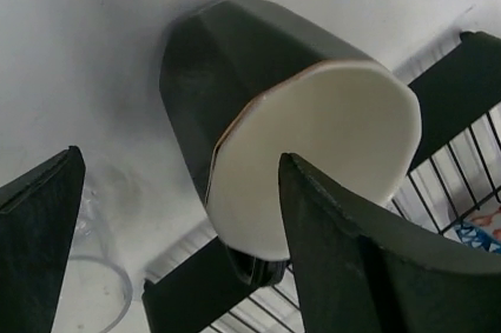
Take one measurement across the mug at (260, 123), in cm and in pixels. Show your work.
True size ≈ 7.1 cm
Edge pixels: (188, 166), (372, 60)
Size in the image = √((372 − 188)² + (166 − 60)²) = 212 px
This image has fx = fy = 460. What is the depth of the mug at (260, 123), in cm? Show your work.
Distance = focal length × true size ÷ size in the image = 460 × 7.1 ÷ 212 = 15.4 cm
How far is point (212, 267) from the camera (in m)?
0.271
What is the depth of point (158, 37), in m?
0.239
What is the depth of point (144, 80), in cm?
24.9
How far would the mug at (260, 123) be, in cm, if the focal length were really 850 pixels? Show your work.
Distance = focal length × true size ÷ size in the image = 850 × 7.1 ÷ 212 = 28.5 cm
